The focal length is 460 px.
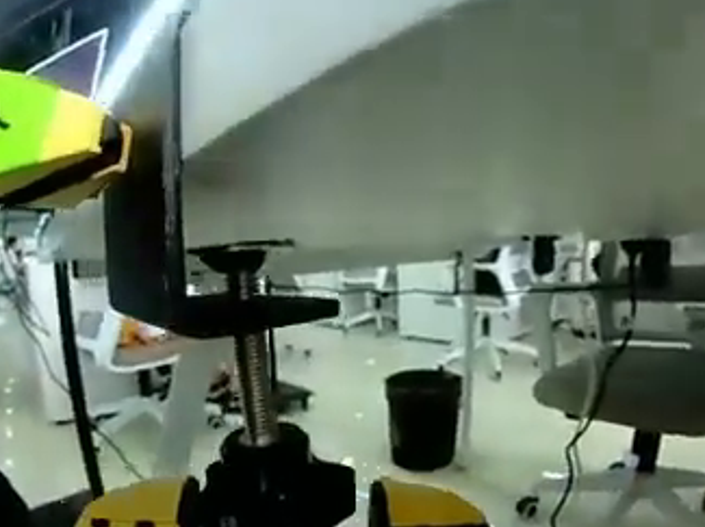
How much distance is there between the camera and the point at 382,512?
3.31 inches

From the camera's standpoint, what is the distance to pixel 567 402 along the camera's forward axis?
0.781m

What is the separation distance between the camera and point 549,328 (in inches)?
38.29

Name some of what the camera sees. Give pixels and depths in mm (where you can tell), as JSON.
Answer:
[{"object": "black clamp fixture", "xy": [144, 204], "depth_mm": 74}, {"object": "bin", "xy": [421, 415], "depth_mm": 1371}, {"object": "black knob", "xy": [276, 502], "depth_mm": 85}, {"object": "threaded screw", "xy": [257, 367], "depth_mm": 97}, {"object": "white desk", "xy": [552, 20]}]

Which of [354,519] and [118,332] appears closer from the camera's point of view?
[354,519]

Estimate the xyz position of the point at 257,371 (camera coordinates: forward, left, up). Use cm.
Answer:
(9.7, 2.0, -2.4)

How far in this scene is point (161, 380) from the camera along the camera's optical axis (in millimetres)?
1681

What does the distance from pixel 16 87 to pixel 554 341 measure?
3.558 feet

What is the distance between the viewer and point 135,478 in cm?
128.3

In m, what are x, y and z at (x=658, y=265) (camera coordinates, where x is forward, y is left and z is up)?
(0.490, -0.393, -0.004)

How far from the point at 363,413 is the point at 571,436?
0.913m

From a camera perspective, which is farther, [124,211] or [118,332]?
[118,332]

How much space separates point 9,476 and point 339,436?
1275 millimetres

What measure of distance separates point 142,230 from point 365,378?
8.266 ft

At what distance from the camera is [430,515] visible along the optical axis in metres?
0.082

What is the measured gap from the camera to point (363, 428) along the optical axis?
5.872ft

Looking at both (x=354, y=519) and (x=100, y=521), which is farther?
(x=354, y=519)

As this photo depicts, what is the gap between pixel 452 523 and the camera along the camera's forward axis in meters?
0.079
